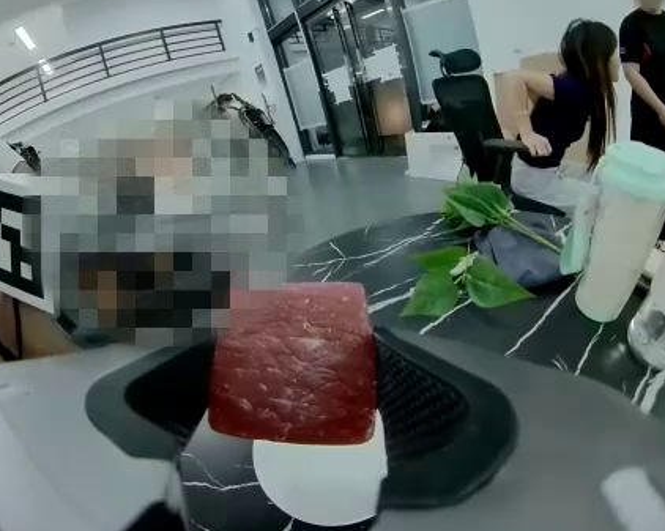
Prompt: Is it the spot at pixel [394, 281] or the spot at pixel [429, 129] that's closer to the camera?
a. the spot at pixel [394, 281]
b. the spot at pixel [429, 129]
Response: a

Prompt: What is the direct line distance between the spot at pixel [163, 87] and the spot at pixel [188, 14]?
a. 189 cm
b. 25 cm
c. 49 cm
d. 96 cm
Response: a

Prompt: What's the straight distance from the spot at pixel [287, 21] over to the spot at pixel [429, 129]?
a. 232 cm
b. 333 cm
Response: b

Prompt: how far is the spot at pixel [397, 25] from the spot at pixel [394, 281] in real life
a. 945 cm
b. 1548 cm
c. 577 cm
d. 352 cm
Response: d

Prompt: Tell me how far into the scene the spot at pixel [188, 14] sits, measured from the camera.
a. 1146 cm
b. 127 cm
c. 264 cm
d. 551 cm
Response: c

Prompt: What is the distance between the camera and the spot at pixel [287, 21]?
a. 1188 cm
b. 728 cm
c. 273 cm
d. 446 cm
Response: c

